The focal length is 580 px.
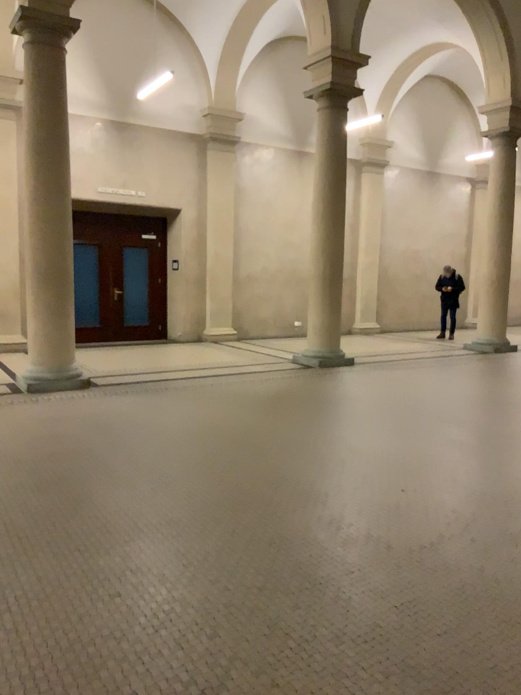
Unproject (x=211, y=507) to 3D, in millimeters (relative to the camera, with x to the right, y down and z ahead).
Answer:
(-283, 993, 3424)

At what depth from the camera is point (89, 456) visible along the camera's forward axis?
14.1 ft

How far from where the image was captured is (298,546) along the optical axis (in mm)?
2967

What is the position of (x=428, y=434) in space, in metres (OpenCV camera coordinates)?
(1.43, 0.80, 4.89)

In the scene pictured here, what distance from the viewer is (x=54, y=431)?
4.92 m

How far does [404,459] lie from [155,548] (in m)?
2.15

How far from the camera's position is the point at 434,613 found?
7.91 ft

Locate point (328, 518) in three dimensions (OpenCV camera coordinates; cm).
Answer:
(39, 102, 331)

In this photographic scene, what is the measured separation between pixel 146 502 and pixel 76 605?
3.57 feet

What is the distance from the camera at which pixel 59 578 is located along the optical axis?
8.56 ft

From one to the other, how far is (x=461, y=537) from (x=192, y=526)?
145 centimetres

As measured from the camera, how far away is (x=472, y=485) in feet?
12.6

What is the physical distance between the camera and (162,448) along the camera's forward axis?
4.52 meters

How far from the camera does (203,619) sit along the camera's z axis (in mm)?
2330

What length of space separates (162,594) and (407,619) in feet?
3.38

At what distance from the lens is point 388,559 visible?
285 centimetres
